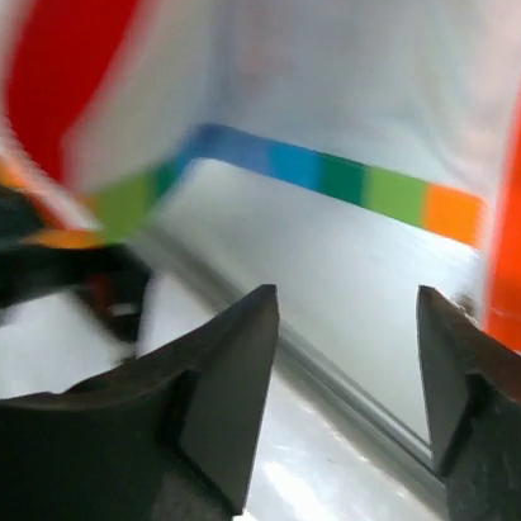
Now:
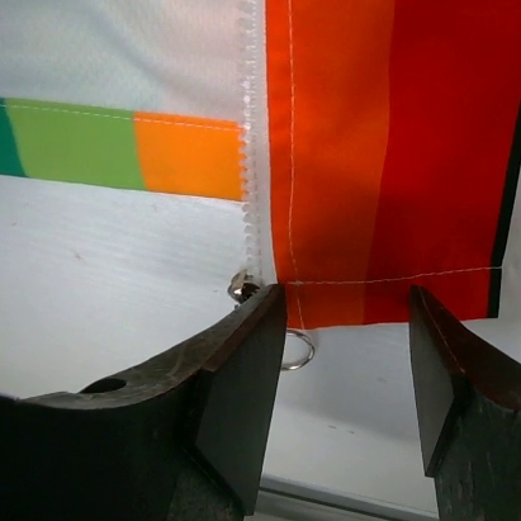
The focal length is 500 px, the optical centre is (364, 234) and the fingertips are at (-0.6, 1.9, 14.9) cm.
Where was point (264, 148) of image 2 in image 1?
[493, 219]
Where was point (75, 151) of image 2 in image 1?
[392, 197]
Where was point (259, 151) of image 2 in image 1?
[491, 220]
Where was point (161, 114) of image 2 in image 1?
[444, 186]
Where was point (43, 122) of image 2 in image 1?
[379, 179]
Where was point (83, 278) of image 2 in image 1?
[374, 273]
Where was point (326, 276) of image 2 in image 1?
[518, 309]
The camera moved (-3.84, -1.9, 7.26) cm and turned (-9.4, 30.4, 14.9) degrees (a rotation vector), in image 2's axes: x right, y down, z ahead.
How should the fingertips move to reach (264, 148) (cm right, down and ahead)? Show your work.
Match in image 1: (493, 219)
Lens distortion: small
Corrected for the turn = (493, 219) rotated by (9.4, -30.4, -14.9) degrees = (204, 136)
Parallax in x = 204 − 264 = -60 px
Pixels from centre = 204 − 364 = -160 px
Depth = (focal length × move right − pixels from centre × move ahead) / parallax = (500 × (-3.84) − (-160) × 7.26) / (-60) = (-1920 − (-1161.6)) / (-60) = -758.4 / (-60) = 12.6 cm
Right of the camera = (x − centre x) × depth / focal length = (264 − 364) × 12.6 / 500 = -2.5 cm
Down from the camera = (y − centre y) × depth / focal length = (148 − 234) × 12.6 / 500 = -2.2 cm
Offset = (right, down, depth) − fingertips = (-2.5, -2.2, 12.6) − (-0.6, 1.9, 14.9) = (-1.9, -4.1, -2.3) cm
If I closed now, would that point be between the fingertips? no
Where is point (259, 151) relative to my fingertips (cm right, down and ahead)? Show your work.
Match in image 1: (491, 220)
Lens distortion: small
Corrected for the turn = (491, 220) rotated by (9.4, -30.4, -14.9) degrees = (202, 137)
Parallax in x = 202 − 259 = -57 px
Pixels from centre = 202 − 364 = -162 px
Depth = (focal length × move right − pixels from centre × move ahead) / parallax = (500 × (-3.84) − (-162) × 7.26) / (-57) = (-1920 − (-1176.12)) / (-57) = -743.88 / (-57) = 13.1 cm
Right of the camera = (x − centre x) × depth / focal length = (259 − 364) × 13.1 / 500 = -2.8 cm
Down from the camera = (y − centre y) × depth / focal length = (151 − 234) × 13.1 / 500 = -2.2 cm
Offset = (right, down, depth) − fingertips = (-2.8, -2.2, 13.1) − (-0.6, 1.9, 14.9) = (-2.2, -4.1, -1.8) cm
If I closed now, would that point be between the fingertips? no
